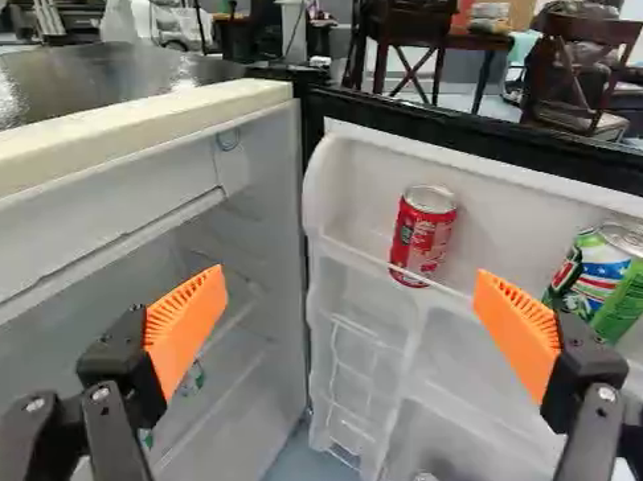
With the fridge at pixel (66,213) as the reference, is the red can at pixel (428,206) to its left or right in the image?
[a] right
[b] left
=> [a] right
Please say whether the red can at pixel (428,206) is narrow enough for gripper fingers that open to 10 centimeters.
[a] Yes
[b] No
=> [a] Yes
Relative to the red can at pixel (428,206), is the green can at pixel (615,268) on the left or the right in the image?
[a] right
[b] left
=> [a] right
